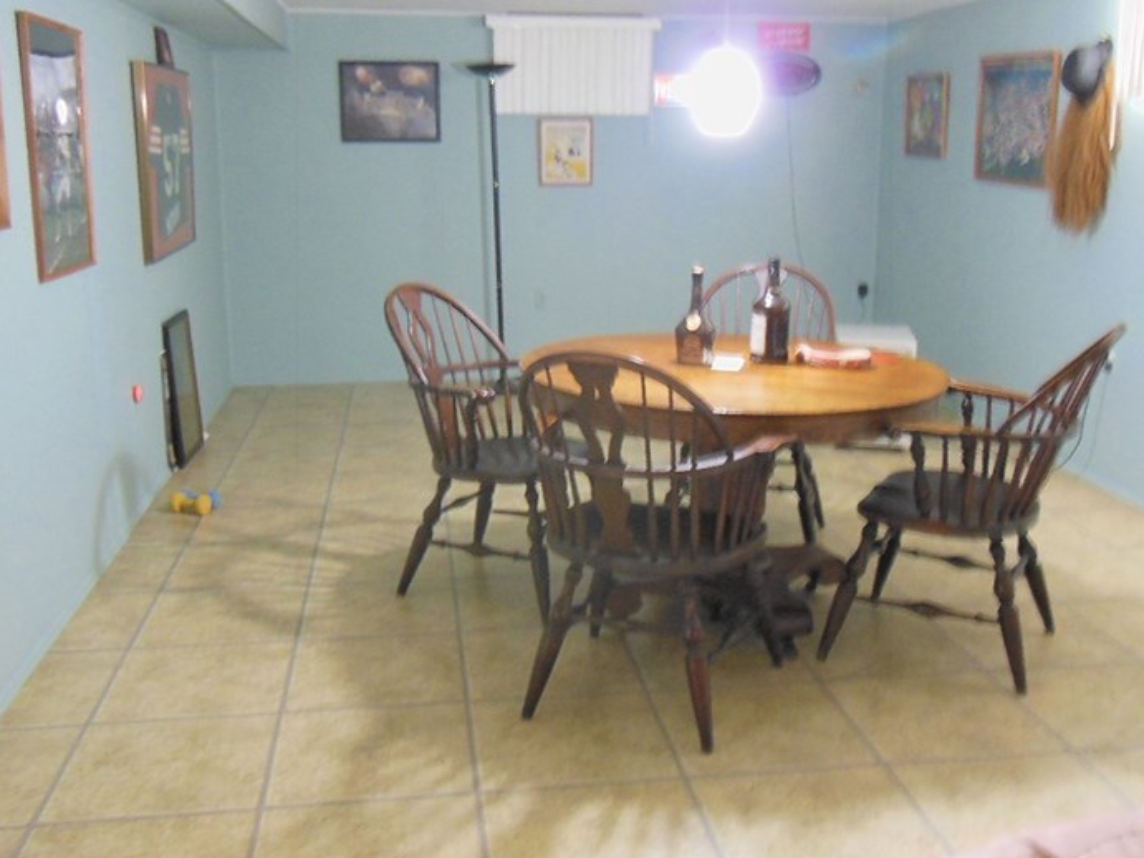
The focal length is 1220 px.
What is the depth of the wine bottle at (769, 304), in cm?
370.5
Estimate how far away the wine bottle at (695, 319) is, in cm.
371.6
